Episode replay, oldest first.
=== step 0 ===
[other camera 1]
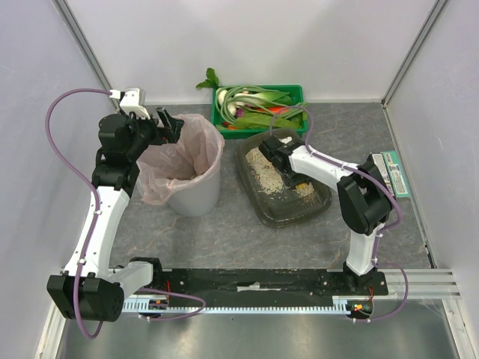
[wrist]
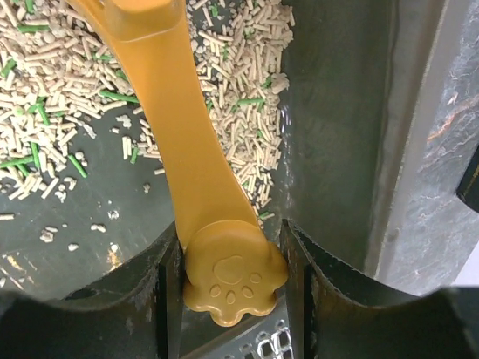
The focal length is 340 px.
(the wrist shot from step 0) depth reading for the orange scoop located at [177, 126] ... 11.5 centimetres
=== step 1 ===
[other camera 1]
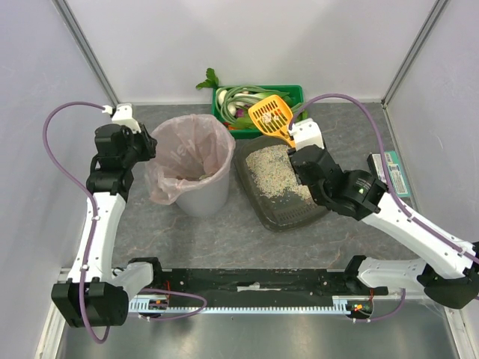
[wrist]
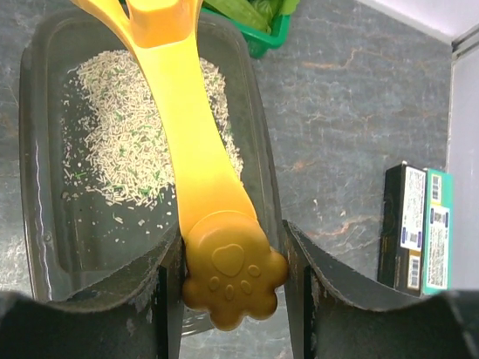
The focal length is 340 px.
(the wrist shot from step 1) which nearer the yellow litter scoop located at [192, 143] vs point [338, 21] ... the yellow litter scoop located at [192, 143]
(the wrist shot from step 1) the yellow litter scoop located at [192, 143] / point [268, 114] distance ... 39.2 centimetres
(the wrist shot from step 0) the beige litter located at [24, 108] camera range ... 13.2 centimetres
